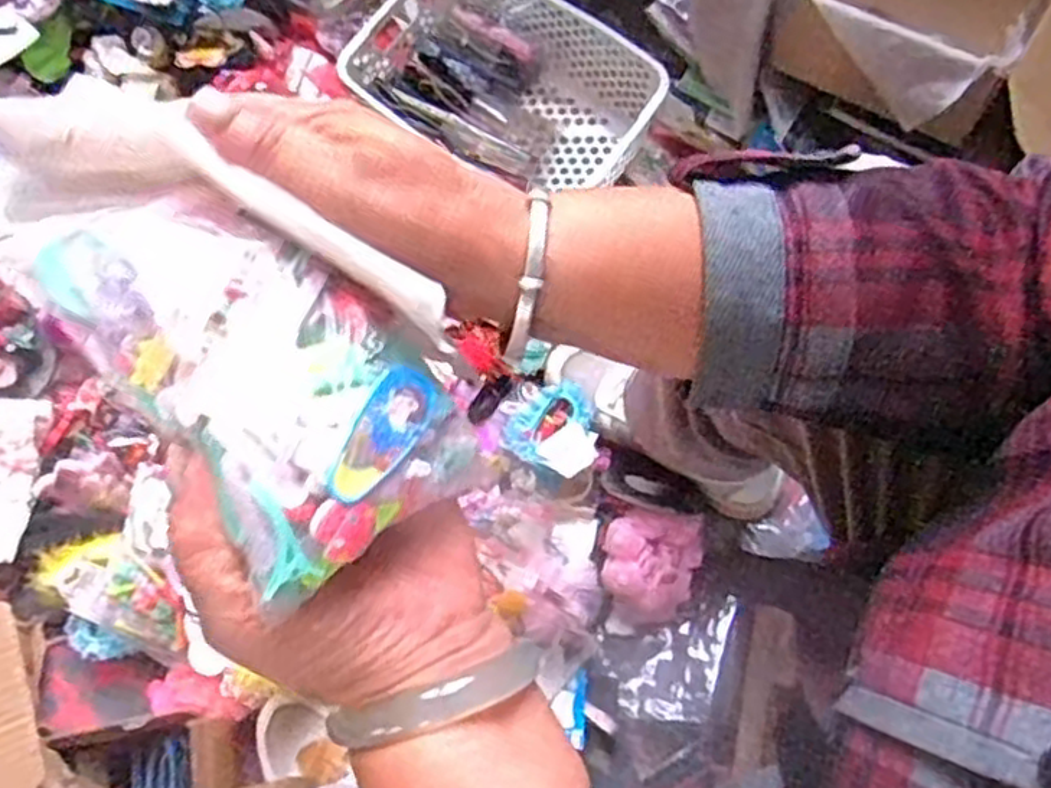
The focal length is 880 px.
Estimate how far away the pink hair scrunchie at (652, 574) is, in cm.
77.1
